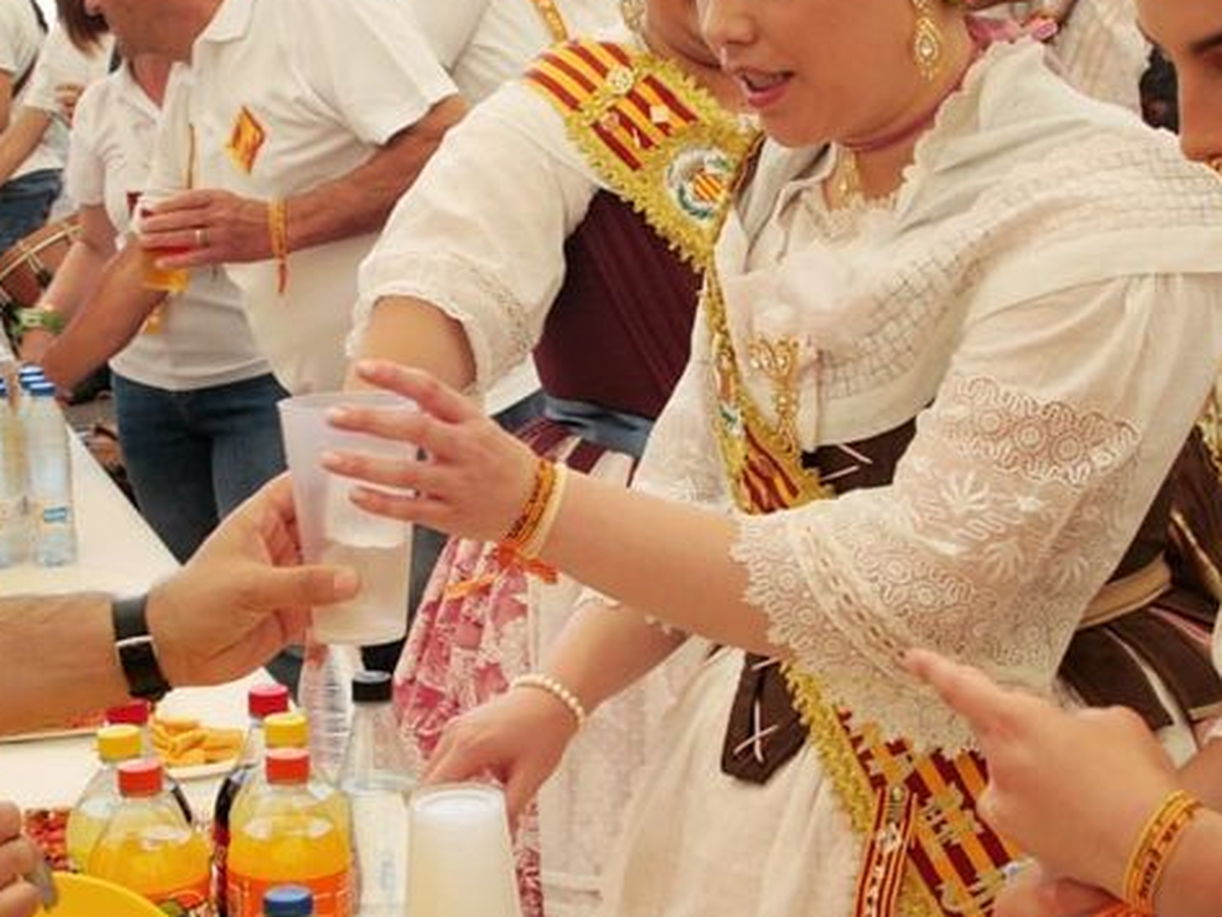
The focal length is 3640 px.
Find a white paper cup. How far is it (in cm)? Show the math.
Pixel: (345, 519)
Edges: (314, 397), (376, 643)
Size in the image = sqrt((376 - 314)^2 + (643 - 397)^2) = 254 px
Actual size ≈ 14.0 cm
Distance = focal length * actual size / size in the image = 3640 * 14.0 / 254 = 200.6 cm
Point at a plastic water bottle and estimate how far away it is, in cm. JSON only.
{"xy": [376, 853], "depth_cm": 200.5}
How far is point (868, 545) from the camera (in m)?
1.85
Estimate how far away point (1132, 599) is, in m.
1.94
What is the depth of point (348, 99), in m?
3.37
